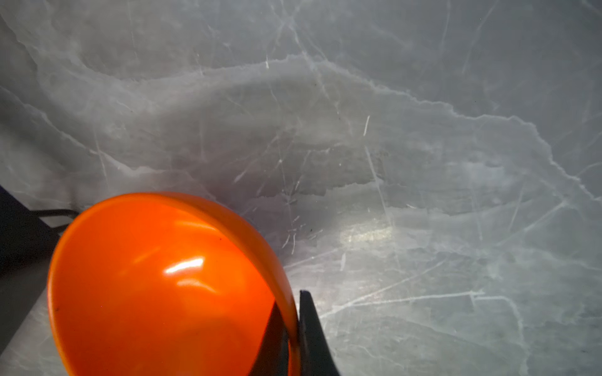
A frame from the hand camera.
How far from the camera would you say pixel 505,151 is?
13.0cm
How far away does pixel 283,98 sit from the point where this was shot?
13.2cm
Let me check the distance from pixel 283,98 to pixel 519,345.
21.8cm
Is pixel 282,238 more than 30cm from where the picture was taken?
no
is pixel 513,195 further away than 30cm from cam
no
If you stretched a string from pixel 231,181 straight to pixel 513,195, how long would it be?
17.9cm
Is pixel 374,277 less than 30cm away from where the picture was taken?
yes
